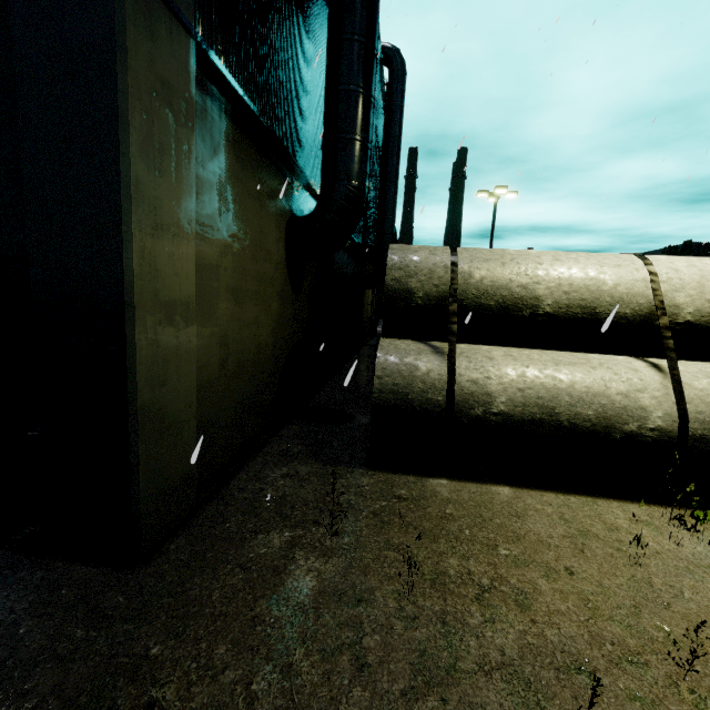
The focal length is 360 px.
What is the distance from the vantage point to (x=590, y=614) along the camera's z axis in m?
3.13

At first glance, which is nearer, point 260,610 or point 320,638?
point 320,638

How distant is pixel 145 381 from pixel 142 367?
5.4 inches

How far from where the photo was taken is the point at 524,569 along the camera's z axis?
11.9 feet

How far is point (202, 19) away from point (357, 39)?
365 cm

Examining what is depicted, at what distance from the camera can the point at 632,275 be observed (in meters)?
5.75

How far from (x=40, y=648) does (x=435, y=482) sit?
4427 millimetres

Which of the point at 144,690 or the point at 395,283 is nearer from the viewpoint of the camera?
the point at 144,690

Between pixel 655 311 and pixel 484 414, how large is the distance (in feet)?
10.7

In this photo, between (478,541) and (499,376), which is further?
(499,376)

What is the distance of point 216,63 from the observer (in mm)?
3852

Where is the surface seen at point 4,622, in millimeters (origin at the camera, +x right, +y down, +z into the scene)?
(-2673, 2046, 2711)

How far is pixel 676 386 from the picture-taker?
198 inches

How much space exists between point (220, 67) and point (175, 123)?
1158 mm

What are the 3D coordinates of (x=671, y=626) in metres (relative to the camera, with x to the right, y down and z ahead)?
(2.73, 2.34, 3.06)

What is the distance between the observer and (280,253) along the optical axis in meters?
6.93

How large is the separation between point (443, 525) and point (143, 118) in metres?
5.08

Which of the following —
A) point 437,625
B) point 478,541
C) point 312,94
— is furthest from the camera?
point 312,94

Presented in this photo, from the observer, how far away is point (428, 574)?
11.4 ft

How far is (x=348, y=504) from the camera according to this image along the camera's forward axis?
4582mm

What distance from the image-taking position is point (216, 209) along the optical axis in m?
4.57

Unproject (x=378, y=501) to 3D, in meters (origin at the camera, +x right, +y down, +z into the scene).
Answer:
(0.31, 1.94, 4.68)

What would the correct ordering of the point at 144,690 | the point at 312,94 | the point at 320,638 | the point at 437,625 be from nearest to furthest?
the point at 144,690 → the point at 320,638 → the point at 437,625 → the point at 312,94
